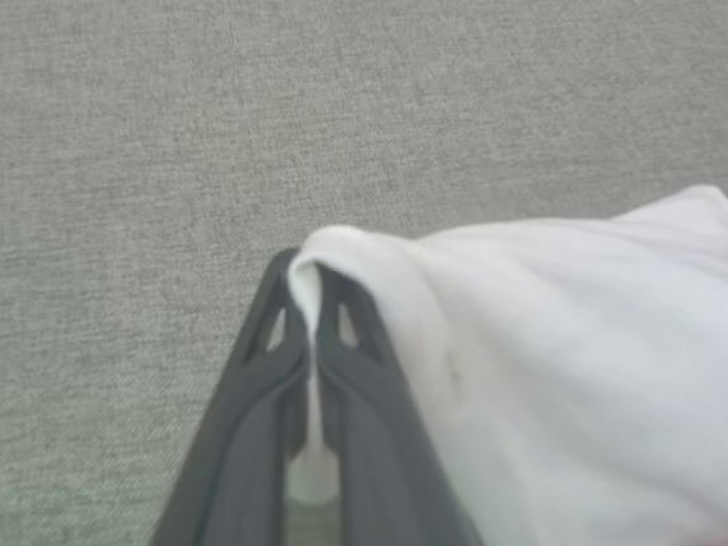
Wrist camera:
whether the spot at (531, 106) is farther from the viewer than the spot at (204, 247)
yep
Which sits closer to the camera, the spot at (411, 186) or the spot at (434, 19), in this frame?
the spot at (411, 186)
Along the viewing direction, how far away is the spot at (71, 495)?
12.6 centimetres
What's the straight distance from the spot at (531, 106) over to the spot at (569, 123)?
1.2 centimetres
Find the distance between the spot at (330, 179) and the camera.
16.8 centimetres
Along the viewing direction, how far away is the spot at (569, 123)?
18.6 centimetres
